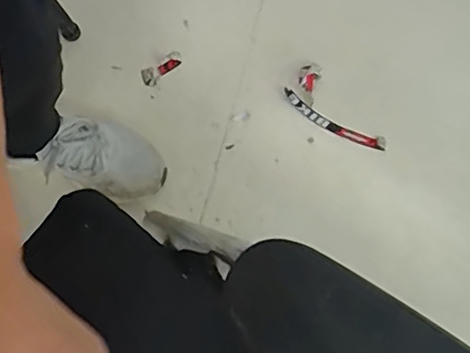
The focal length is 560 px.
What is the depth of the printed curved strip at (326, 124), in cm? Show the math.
Edge pixels: (300, 67), (379, 151)
Actual span ~ 17.8 cm
Span in the image = sqrt((379 - 300)**2 + (151 - 67)**2) = 115 px
Depth = focal length * actual span / span in the image = 560 * 17.8 / 115 = 86.7 cm
